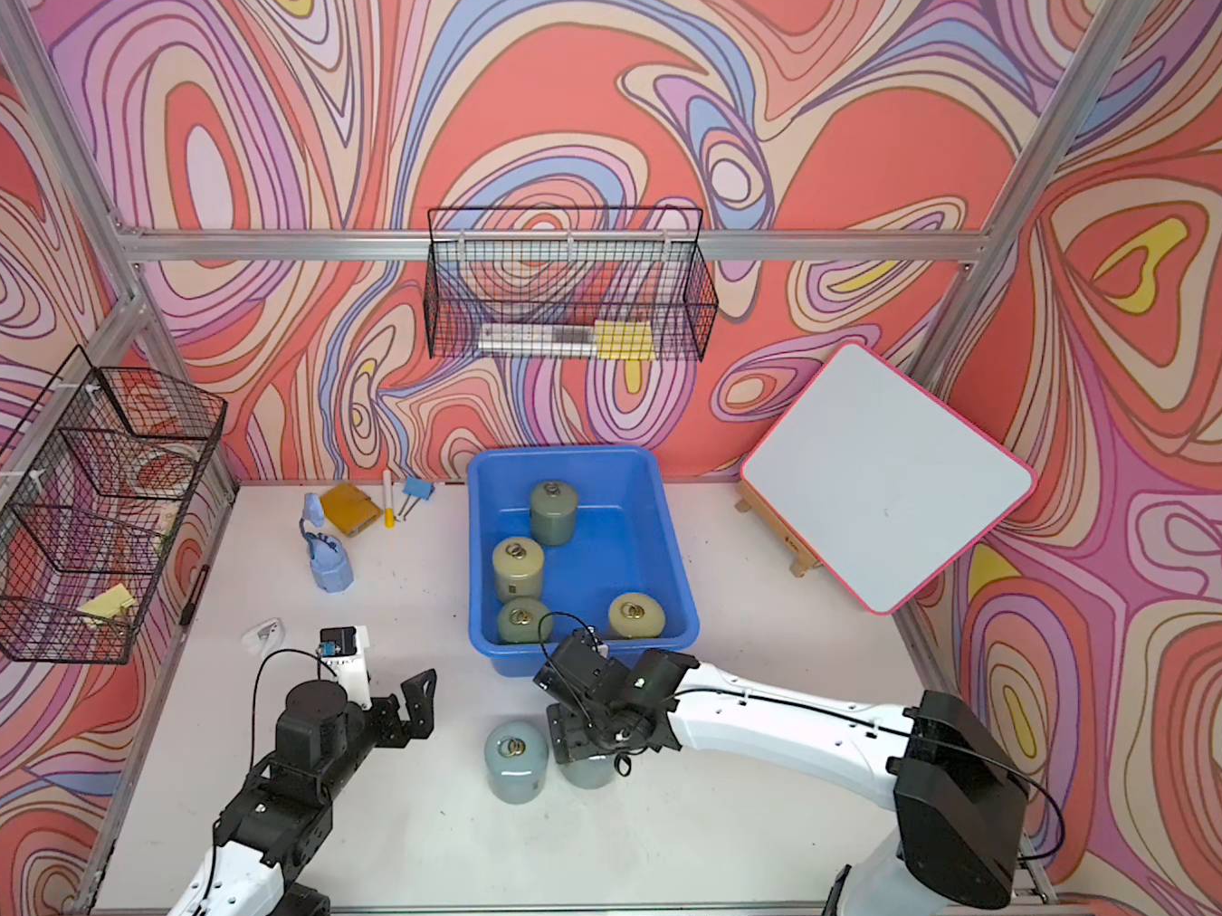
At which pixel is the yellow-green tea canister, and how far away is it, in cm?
(630, 615), 93.0 cm
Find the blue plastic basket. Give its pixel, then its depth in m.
(624, 581), 1.069 m
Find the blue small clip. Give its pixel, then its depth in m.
(416, 490), 1.215 m
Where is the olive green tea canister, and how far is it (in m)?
(518, 563), 0.999 m
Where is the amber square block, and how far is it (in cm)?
(351, 510), 116.8 cm
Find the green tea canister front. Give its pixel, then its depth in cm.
(520, 618), 92.5 cm
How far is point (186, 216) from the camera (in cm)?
89.1
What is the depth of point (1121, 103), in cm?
73.3
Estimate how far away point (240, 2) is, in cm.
73.2
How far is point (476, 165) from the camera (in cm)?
86.4
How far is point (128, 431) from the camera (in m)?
0.90
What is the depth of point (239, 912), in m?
0.52
